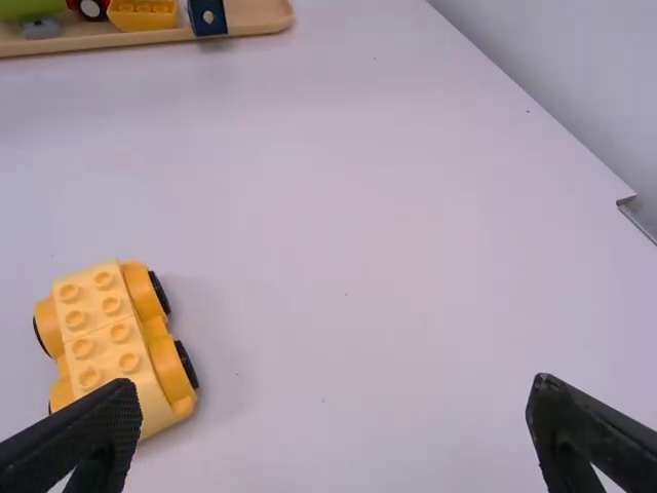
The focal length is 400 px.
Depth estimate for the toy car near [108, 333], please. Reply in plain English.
The toy car near [108, 333] is at a depth of 18.0 centimeters.
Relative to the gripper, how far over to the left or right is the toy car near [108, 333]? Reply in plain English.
The lateral move that lines the hand up with the toy car near [108, 333] is 10.1 centimeters left.
